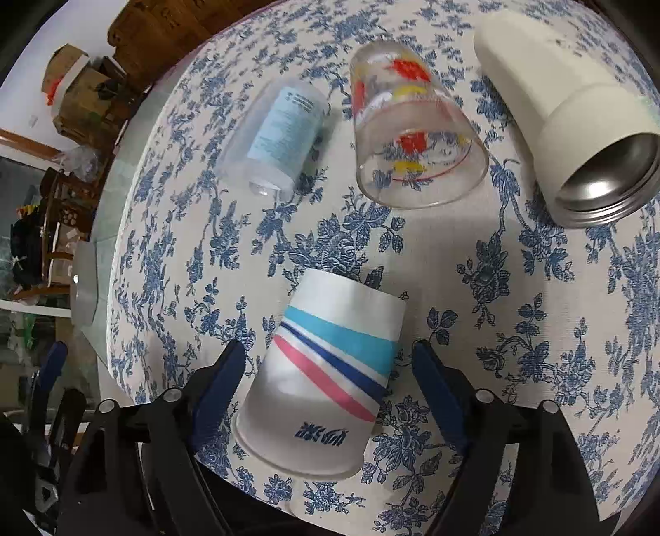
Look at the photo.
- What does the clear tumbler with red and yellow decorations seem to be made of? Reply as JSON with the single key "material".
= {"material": "glass"}
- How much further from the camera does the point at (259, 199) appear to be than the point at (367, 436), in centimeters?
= 9.5
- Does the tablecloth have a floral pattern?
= Yes, the tablecloth has a floral pattern.
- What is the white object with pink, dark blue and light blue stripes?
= It is a disposable paper cup.
